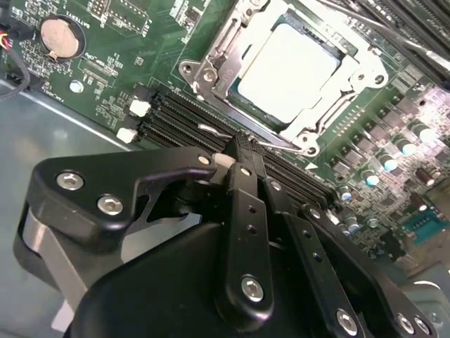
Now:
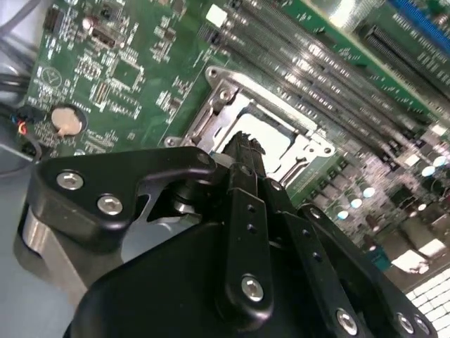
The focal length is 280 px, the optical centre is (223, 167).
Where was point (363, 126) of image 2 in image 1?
[429, 44]
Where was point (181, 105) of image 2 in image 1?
[201, 16]
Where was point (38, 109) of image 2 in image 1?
[25, 24]
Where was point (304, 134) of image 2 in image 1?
[353, 56]
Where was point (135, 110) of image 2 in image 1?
[144, 24]
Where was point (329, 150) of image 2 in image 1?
[381, 79]
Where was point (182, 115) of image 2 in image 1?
[202, 31]
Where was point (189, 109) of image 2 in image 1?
[211, 22]
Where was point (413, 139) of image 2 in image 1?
out of view
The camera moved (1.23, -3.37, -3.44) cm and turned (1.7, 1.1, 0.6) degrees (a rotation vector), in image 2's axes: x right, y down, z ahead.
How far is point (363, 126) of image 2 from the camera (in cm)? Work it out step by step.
Same point in image 1: (429, 44)
Lens distortion: small
With the camera's turn undone = (429, 44) rotated by (-1.7, -1.1, -0.6) degrees = (417, 53)
Shift in y = 53 − 126 = -73 px
Pixels from centre = 53 − 167 = -114 px
Depth = (focal length × move down − pixels from centre × move ahead) ÷ shift = (280 × (-3.37) − (-114) × (-3.44)) ÷ (-73) = (-943.6 − 392.16) ÷ (-73) = -1335.76 ÷ (-73) = 18.3 cm
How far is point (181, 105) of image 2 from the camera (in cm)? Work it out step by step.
Same point in image 1: (201, 16)
Lens distortion: small
With the camera's turn undone = (201, 16) rotated by (-1.7, -1.1, -0.6) degrees = (194, 27)
Shift in y = 27 − 105 = -78 px
Pixels from centre = 27 − 167 = -140 px
Depth = (focal length × move down − pixels from centre × move ahead) ÷ shift = (280 × (-3.37) − (-140) × (-3.44)) ÷ (-78) = (-943.6 − 481.6) ÷ (-78) = -1425.2 ÷ (-78) = 18.3 cm
